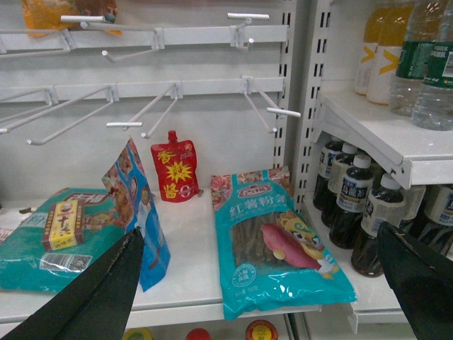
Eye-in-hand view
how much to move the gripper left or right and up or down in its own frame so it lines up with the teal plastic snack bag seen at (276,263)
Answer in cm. It's 6.5 cm right and 28.5 cm down in the gripper's frame.
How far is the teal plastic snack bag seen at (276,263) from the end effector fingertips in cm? I'd put it at 38.4 cm.
